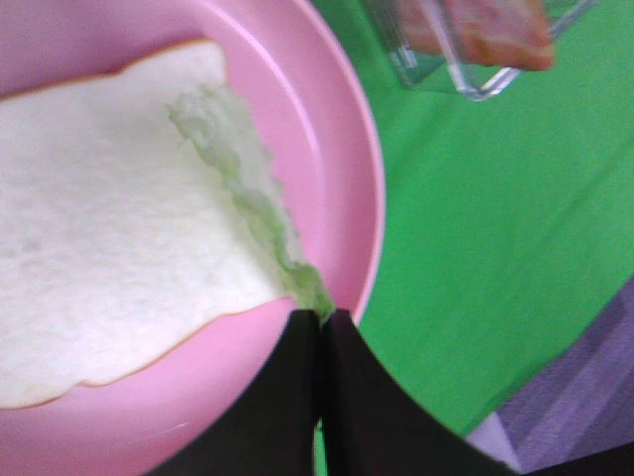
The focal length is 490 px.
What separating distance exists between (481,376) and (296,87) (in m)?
0.223

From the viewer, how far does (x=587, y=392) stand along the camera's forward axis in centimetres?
163.5

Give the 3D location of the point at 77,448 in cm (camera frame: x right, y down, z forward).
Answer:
(-8.7, 8.5, 18.1)

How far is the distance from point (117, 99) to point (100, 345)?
8.3 cm

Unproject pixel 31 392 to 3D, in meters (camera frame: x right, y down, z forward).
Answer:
(-0.094, 0.058, 0.163)

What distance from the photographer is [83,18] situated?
6.55 inches

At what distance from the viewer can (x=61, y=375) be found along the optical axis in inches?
6.56

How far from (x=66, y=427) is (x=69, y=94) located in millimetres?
120

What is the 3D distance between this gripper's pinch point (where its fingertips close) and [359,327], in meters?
0.142

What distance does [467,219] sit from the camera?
0.287 metres

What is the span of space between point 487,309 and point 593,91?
16.5cm

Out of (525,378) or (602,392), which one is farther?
(602,392)

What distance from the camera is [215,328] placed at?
20.7 centimetres

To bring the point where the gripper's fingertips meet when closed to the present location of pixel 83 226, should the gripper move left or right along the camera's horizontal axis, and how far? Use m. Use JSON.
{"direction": "left", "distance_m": 0.075}

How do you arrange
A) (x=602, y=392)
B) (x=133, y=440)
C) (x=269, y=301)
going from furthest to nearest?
(x=602, y=392) → (x=269, y=301) → (x=133, y=440)

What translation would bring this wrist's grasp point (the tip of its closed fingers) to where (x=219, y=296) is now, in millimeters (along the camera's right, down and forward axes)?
(-37, -1, 67)

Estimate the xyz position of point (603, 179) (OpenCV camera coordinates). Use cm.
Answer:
(20.7, -2.6, 35.4)

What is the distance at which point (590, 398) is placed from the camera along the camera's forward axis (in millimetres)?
1646

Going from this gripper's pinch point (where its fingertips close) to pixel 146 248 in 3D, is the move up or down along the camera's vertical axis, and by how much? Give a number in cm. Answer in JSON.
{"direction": "up", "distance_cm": 2.1}

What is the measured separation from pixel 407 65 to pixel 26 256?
18.6 centimetres

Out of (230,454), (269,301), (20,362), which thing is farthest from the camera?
(269,301)

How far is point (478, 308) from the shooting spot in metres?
0.304

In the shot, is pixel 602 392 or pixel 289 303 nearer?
pixel 289 303

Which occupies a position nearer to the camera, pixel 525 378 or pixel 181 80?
pixel 181 80

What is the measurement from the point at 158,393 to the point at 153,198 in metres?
0.083

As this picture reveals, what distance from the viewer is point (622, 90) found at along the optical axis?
350 millimetres

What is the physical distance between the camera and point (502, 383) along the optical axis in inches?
12.91
